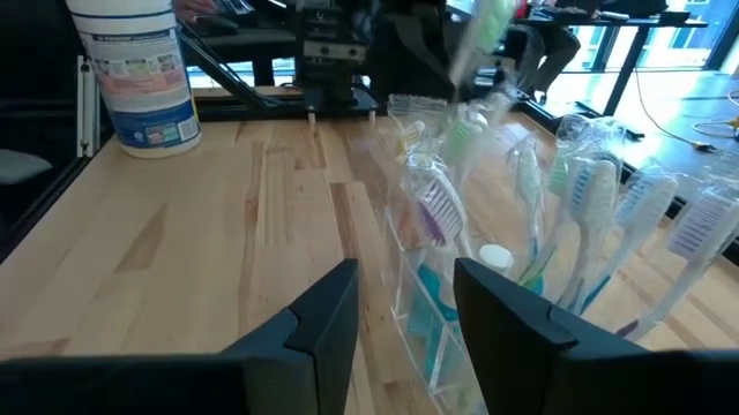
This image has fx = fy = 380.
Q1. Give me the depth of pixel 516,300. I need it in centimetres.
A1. 7.7 centimetres

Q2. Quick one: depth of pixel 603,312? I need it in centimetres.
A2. 33.1 centimetres

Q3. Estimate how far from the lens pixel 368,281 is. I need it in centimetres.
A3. 34.8 centimetres

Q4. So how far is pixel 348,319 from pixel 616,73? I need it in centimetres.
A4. 440.7 centimetres

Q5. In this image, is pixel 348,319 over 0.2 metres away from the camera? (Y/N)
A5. N

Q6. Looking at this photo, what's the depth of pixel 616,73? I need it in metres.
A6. 3.589 metres

